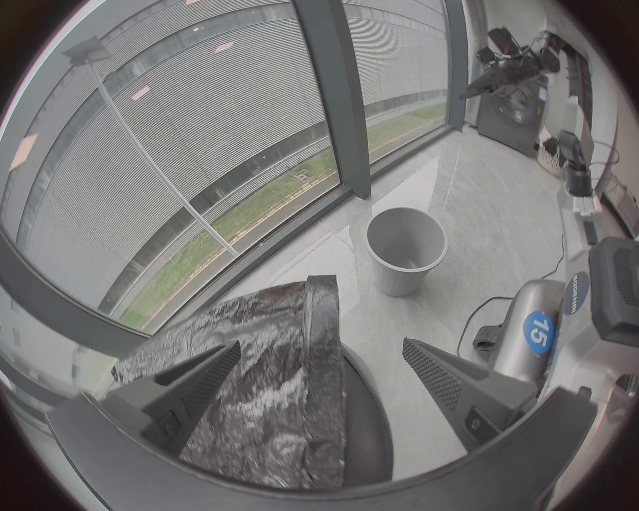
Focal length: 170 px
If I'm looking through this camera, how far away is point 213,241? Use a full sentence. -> Along the camera's viewing axis, point 213,241 is 0.666m out.
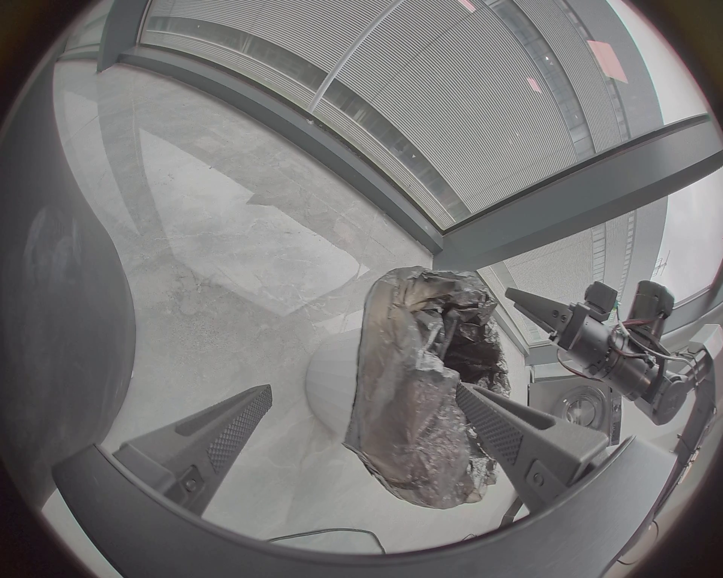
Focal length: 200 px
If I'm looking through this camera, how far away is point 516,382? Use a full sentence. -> Along the camera's viewing axis, point 516,382 is 1.048m out.
